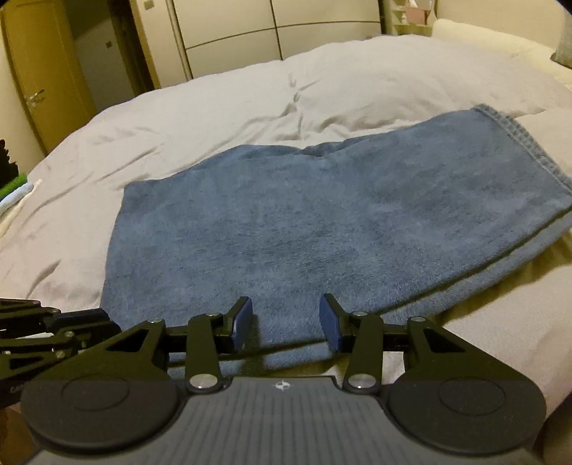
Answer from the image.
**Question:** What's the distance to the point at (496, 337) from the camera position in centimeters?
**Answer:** 13.1 centimetres

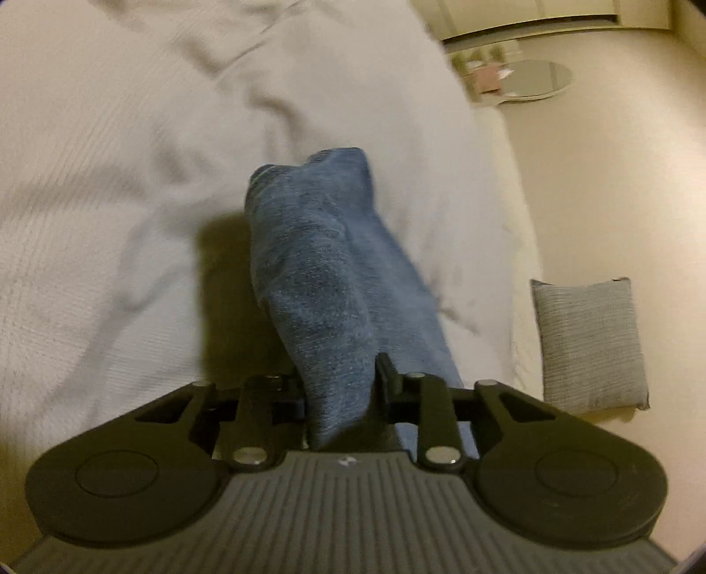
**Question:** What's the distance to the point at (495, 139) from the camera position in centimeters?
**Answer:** 114.5 centimetres

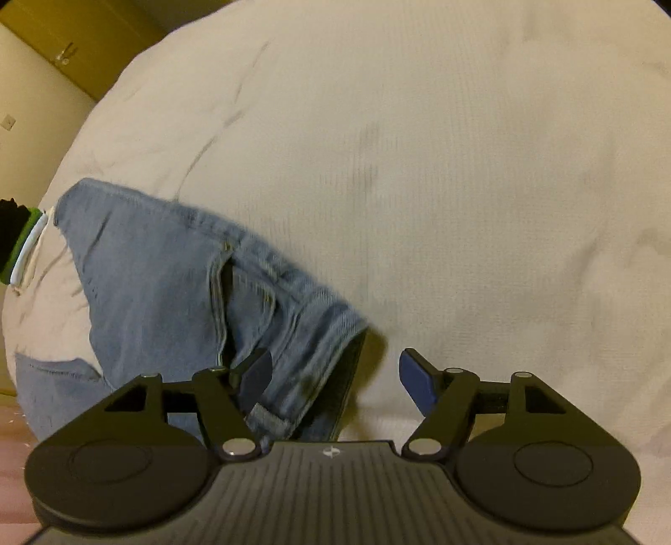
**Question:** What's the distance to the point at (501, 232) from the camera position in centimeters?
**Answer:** 17.5 centimetres

